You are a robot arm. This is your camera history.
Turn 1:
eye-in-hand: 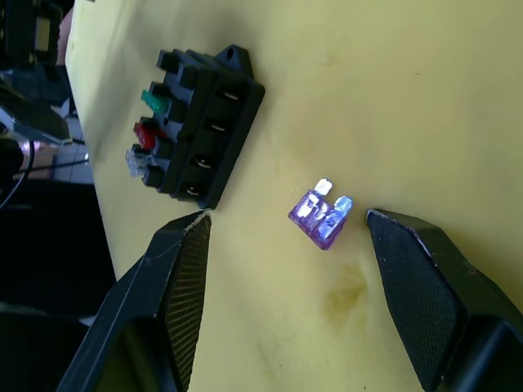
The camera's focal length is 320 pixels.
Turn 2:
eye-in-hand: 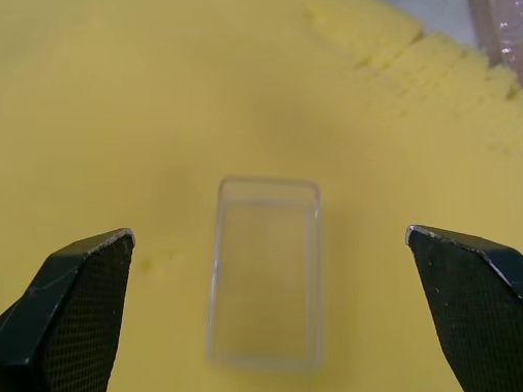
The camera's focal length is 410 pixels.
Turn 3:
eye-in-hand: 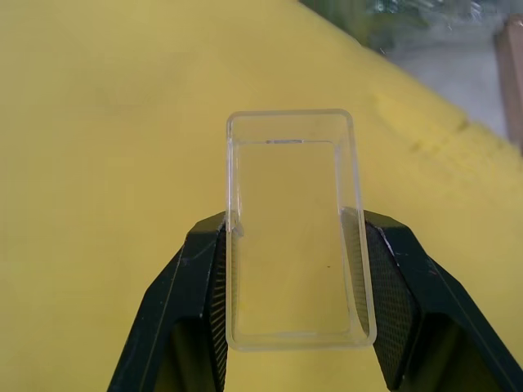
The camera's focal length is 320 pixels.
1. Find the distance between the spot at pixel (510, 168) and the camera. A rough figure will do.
6 in
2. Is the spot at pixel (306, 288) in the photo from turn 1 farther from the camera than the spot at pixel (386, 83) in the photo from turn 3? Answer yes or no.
no
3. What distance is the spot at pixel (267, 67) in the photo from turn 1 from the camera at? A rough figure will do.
5 in
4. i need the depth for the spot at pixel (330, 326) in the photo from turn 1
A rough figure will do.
4 in
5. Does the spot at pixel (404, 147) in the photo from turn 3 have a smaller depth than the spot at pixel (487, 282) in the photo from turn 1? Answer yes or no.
no
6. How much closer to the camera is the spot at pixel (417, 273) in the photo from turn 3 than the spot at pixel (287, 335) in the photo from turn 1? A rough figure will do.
2 in
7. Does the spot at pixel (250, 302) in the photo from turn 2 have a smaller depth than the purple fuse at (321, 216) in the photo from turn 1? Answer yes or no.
no
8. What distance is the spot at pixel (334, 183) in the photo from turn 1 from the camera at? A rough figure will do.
4 in
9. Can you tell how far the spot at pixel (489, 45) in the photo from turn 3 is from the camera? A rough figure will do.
8 in
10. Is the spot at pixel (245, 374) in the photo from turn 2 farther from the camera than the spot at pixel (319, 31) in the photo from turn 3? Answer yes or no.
no
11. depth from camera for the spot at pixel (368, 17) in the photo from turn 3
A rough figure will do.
7 in
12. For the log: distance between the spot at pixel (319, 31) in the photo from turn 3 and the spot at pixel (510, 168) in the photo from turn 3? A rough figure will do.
5 in
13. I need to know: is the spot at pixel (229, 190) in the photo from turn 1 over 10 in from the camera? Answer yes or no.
no
